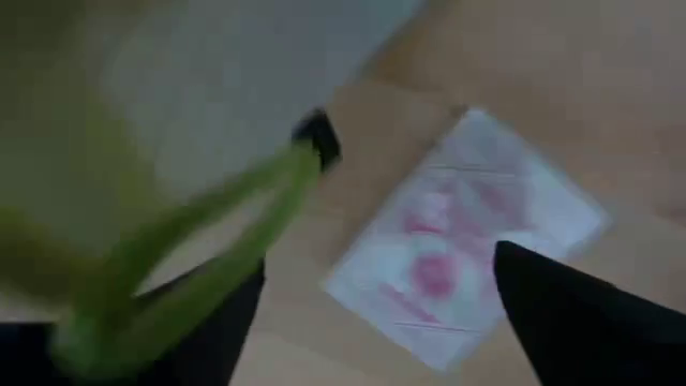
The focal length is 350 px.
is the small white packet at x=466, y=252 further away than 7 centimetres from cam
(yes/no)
Yes
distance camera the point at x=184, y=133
The point at x=184, y=133 lies at roughly 14.6 centimetres from the camera.
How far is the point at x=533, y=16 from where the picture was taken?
The depth at the point at x=533, y=16 is 13.1 centimetres.
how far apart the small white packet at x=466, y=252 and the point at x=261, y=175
The Euclidean distance from the small white packet at x=466, y=252 to the point at x=261, y=175 measures 9.6 centimetres.
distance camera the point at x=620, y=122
The point at x=620, y=122 has a depth from the camera of 13.8 centimetres.
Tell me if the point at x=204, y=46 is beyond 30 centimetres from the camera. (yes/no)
No
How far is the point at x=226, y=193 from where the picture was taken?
The point at x=226, y=193 sits 14.9 centimetres from the camera.
